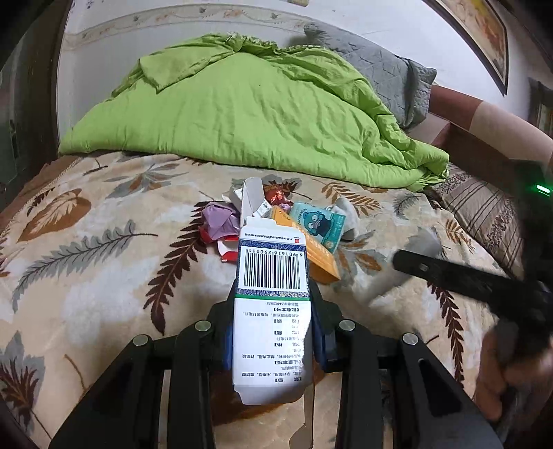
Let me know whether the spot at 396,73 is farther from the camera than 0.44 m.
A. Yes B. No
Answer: A
